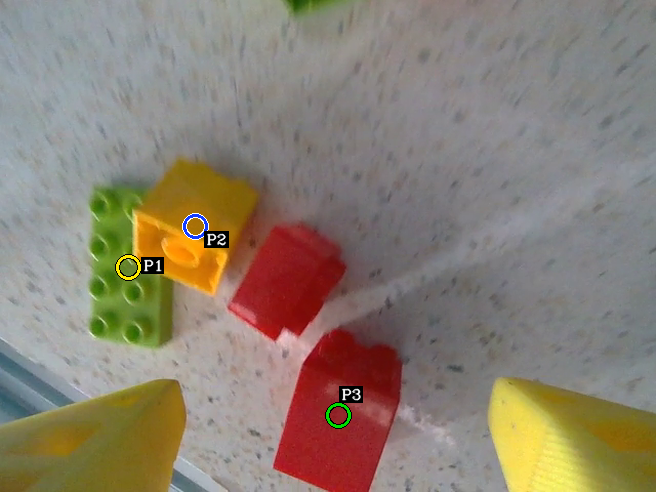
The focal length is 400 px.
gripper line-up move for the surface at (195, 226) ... 1.7 inches left, 0.9 inches up
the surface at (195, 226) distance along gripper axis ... 1.9 inches
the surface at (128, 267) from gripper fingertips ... 4.2 inches
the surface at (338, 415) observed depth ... 4.8 inches
